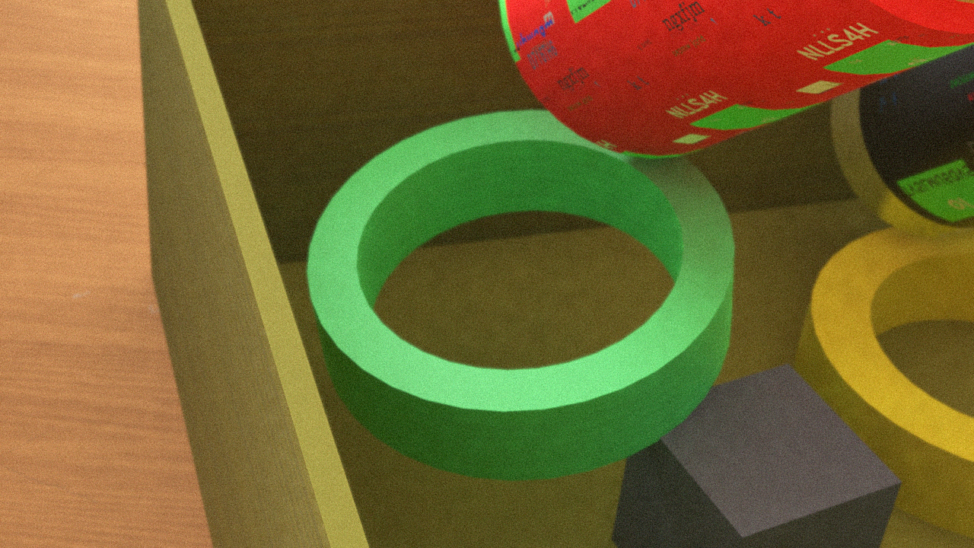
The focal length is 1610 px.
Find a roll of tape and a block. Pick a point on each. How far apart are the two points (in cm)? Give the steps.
Roll of tape: at (533, 403), depth ≈ 34.0 cm
Block: at (756, 475), depth ≈ 35.4 cm
Offset across the image ≈ 5.2 cm
Depth offset = 35.4 − 34.0 = 1.4 cm
Distance = √(offset across the image² + depth offset²) = √(5.2² + 1.4²) = 5.4 cm
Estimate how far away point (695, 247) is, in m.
0.369
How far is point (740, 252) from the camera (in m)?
0.495
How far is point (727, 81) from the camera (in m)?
0.321
